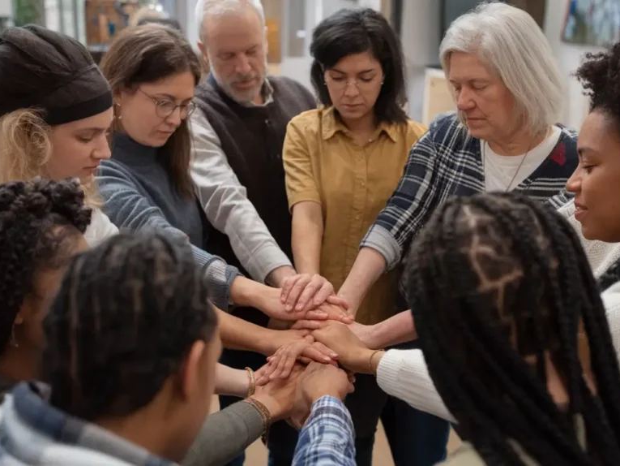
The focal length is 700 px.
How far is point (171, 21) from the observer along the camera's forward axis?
9.74 feet

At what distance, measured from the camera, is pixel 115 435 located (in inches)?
32.0

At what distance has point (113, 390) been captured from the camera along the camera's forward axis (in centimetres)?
82

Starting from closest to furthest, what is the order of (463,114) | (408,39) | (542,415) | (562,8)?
(542,415) < (463,114) < (562,8) < (408,39)

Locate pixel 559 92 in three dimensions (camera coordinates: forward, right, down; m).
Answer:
(1.74, 0.63, -0.35)

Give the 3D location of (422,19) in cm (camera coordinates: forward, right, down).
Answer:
(436, 71, -134)

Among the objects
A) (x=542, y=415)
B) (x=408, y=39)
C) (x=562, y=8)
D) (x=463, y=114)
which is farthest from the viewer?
(x=408, y=39)

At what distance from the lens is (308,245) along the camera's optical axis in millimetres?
1939

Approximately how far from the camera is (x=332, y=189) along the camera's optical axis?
6.46ft

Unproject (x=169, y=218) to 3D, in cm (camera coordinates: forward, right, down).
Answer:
(183, -36, -4)

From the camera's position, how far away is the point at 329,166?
1.99 m

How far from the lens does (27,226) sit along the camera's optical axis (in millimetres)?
1054

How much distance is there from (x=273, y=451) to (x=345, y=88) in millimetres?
1072

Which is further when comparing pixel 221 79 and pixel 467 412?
pixel 221 79

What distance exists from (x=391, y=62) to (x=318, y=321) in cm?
76

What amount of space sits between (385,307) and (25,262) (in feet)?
3.92

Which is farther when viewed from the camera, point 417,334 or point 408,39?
point 408,39

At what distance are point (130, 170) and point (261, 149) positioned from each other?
44cm

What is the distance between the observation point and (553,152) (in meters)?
1.73

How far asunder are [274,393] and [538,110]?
0.94m

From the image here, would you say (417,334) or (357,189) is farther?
(357,189)

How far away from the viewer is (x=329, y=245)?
2.01m

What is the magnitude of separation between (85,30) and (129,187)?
327 centimetres
